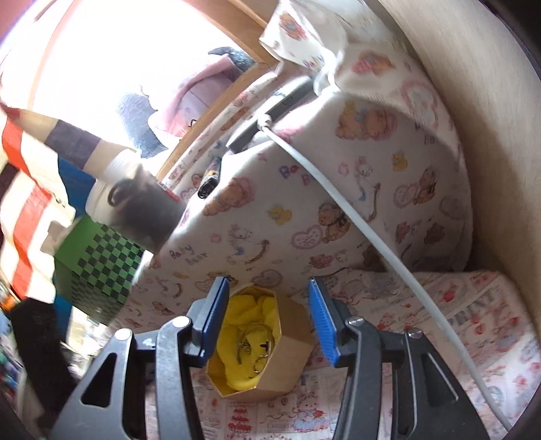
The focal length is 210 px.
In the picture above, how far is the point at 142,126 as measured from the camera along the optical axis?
0.397 m

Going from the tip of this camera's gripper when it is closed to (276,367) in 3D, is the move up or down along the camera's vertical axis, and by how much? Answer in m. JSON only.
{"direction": "down", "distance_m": 0.072}

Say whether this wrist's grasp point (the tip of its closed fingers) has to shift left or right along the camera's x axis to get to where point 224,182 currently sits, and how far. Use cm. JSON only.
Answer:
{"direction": "left", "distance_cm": 3.5}

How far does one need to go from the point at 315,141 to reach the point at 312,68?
105mm

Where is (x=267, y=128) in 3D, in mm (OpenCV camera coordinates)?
(-1, -68, 129)

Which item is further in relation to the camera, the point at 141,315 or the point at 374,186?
the point at 141,315

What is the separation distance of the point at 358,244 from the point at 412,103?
0.135m

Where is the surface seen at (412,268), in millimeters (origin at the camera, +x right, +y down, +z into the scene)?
(172, 48, 202)

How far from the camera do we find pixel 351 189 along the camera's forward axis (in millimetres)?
127

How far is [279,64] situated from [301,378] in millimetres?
323

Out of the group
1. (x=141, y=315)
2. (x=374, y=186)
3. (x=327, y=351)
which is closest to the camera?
(x=327, y=351)

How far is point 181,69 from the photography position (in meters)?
0.236

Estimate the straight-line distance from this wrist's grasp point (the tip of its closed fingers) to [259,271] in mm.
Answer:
78

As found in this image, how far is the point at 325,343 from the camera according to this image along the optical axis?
76 mm

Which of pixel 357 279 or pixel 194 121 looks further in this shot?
pixel 194 121

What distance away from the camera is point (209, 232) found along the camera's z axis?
166mm

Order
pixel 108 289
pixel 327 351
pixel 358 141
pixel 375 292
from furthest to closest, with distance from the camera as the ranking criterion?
pixel 108 289 > pixel 375 292 > pixel 358 141 > pixel 327 351

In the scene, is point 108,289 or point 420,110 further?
point 108,289

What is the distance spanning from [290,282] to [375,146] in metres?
0.158

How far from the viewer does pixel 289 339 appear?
0.475 feet

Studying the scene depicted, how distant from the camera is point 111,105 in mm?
306

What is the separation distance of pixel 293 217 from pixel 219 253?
72 millimetres

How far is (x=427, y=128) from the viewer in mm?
87

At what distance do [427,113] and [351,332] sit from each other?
0.415 ft

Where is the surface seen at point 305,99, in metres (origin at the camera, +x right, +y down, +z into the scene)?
(0.028, -0.099, 0.135)

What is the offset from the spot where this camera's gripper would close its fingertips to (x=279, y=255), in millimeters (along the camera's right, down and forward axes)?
(8, -13, 56)

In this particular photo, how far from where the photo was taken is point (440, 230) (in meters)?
0.172
